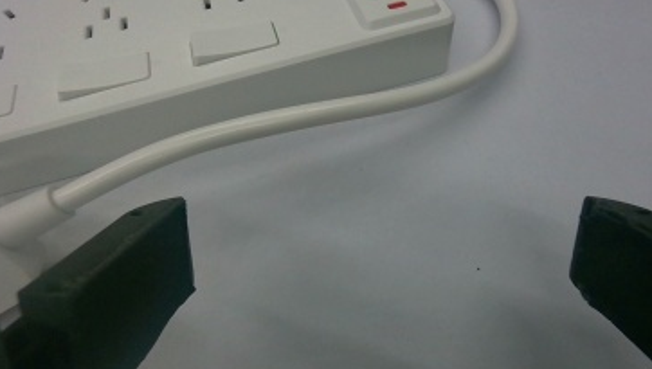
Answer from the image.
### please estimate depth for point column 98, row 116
about 12.7 centimeters

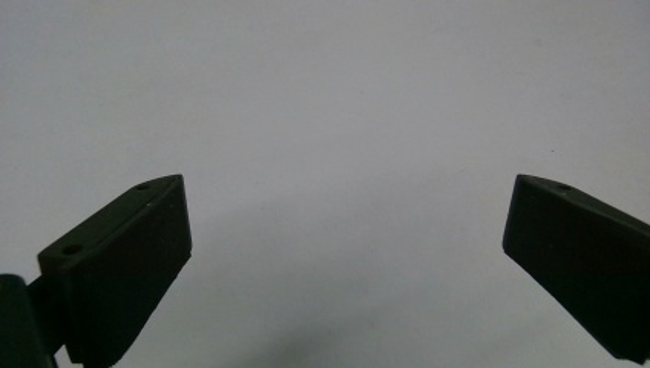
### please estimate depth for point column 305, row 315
about 14.7 centimeters

